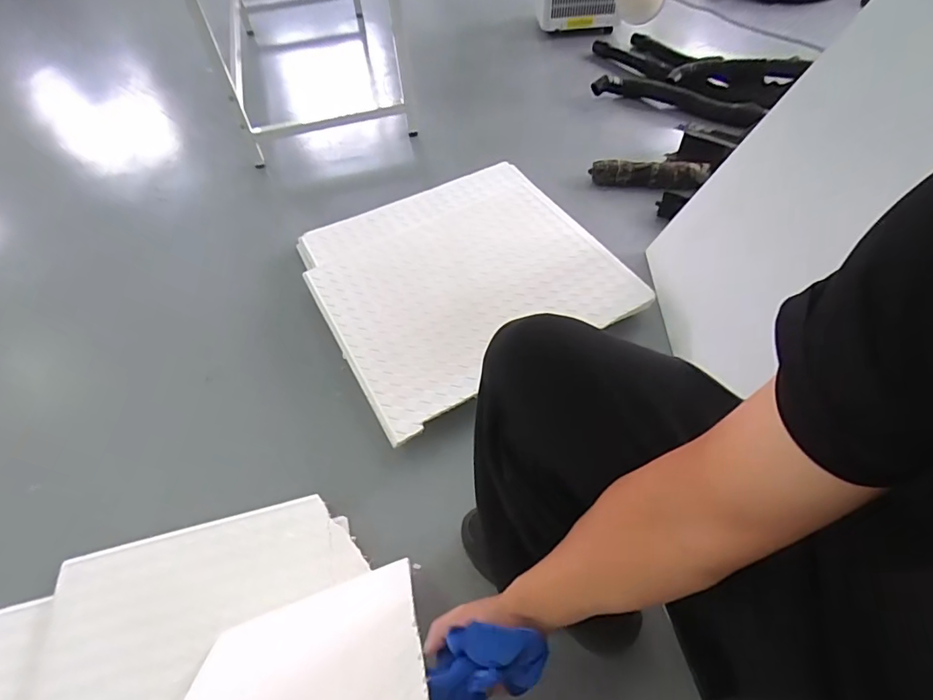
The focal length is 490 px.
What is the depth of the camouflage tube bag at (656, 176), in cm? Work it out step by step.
Opposite edges: (588, 173), (710, 176)
Physical span ≈ 32.6 cm
Apparent span = sqrt((710 - 588)^2 + (176 - 173)^2) = 122 px
Depth = focal length * physical span / apparent span = 490 * 32.6 / 122 = 130.9 cm
